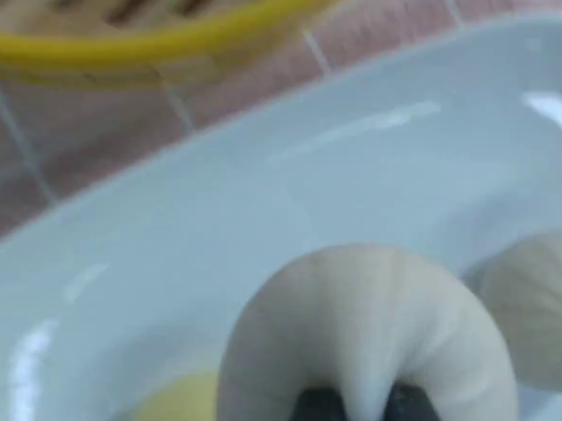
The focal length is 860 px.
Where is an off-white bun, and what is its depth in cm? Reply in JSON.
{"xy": [362, 320], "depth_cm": 10.5}
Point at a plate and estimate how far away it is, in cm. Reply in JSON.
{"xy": [486, 141], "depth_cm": 28.2}
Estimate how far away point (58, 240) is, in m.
0.251
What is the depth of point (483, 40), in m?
0.266
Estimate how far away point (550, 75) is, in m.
0.276
